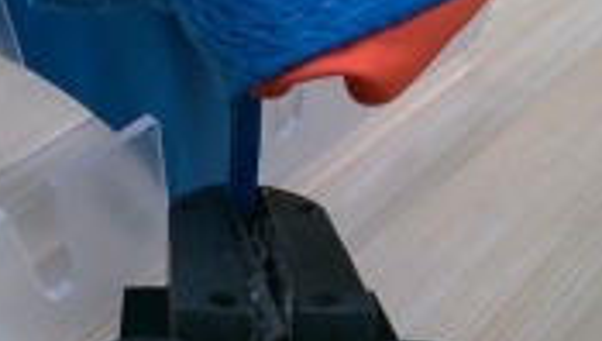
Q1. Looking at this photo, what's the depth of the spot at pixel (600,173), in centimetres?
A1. The depth is 26.3 centimetres.

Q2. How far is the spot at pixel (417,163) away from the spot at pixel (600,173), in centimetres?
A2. roughly 6.0 centimetres

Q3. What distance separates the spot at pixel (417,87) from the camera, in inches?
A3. That's 11.0 inches.

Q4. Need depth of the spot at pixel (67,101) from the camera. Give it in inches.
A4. Roughly 9.3 inches from the viewpoint.

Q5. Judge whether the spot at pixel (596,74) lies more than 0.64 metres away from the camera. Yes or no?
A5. No

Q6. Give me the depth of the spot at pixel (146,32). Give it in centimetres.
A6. The depth is 15.8 centimetres.

